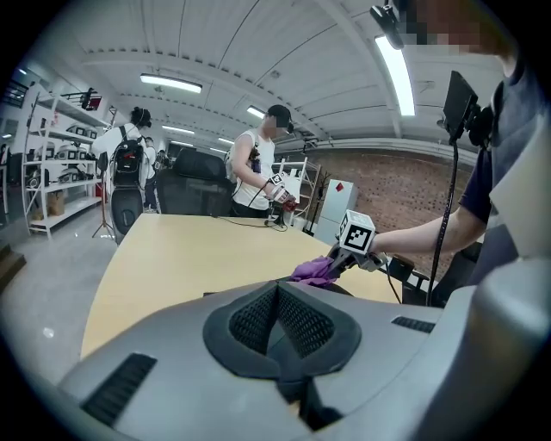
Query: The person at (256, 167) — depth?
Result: 0.88 m
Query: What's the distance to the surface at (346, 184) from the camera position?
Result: 2.40 m
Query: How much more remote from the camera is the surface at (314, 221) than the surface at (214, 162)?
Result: 2.75 m
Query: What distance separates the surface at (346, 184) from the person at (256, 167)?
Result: 2.21 m
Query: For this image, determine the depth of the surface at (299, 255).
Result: 0.57 m
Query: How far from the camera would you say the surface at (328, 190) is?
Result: 2.70 m
